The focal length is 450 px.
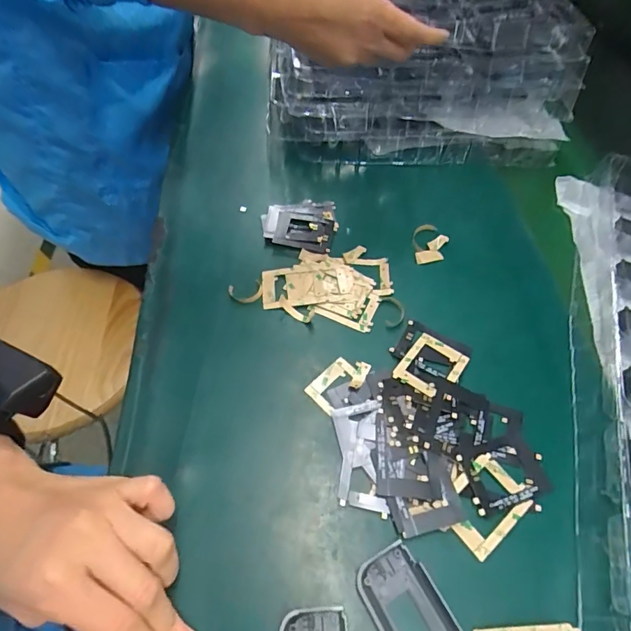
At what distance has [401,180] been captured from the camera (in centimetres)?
49.4

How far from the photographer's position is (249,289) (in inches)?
15.41

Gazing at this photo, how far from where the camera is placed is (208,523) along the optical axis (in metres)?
0.292

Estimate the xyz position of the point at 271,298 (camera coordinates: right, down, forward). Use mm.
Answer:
(-37, -15, 383)

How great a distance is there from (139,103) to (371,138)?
0.882 feet

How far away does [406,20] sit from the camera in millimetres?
331

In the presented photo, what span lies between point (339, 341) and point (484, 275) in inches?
5.85

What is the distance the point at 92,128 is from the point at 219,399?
0.346 meters

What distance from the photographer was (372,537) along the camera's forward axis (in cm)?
28.8

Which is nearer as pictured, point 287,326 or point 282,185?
point 287,326

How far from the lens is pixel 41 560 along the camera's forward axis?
219mm

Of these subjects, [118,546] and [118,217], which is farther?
[118,217]

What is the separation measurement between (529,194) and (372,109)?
19.2cm

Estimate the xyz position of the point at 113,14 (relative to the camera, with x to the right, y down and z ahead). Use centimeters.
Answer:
(-19.3, -28.7, 40.7)

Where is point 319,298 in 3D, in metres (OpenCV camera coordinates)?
(0.003, -0.015, 0.381)

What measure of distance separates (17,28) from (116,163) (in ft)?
0.532

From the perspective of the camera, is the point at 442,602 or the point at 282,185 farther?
the point at 282,185

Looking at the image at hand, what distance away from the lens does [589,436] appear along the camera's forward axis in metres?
0.325

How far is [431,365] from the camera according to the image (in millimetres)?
351

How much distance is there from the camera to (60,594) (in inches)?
8.58

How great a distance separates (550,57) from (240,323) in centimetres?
38.9

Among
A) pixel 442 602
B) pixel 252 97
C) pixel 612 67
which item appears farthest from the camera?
pixel 612 67

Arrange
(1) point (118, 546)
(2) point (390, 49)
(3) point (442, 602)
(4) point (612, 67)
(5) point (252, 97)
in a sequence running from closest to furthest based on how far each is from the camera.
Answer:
(1) point (118, 546)
(3) point (442, 602)
(2) point (390, 49)
(5) point (252, 97)
(4) point (612, 67)
